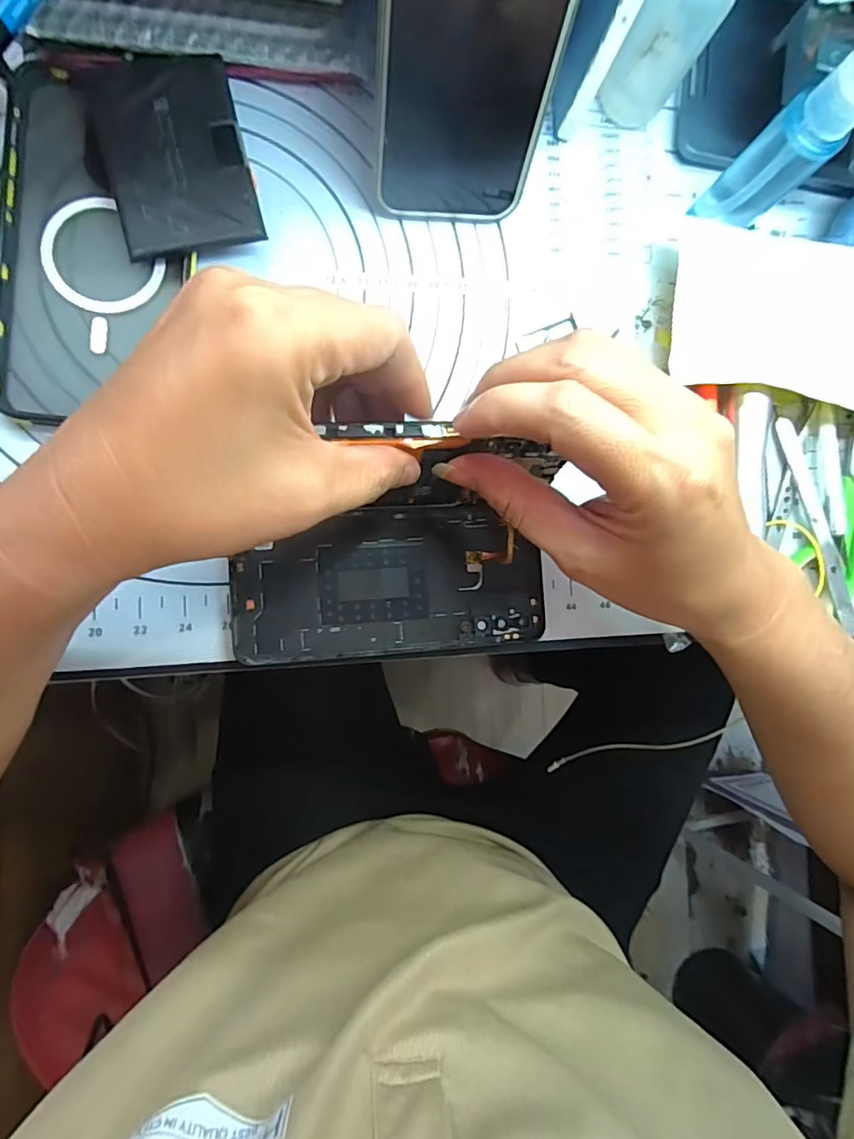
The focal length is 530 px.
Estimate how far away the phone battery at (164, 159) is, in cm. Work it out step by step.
Edges: (149, 57), (198, 254)
Real size ~ 9.4 cm
Size in pixels = sqrt((198 - 149)**2 + (254 - 57)**2) = 203 px
Distance from the camera = focal length * real size / size in pixels = 530 * 9.4 / 203 = 24.5 cm
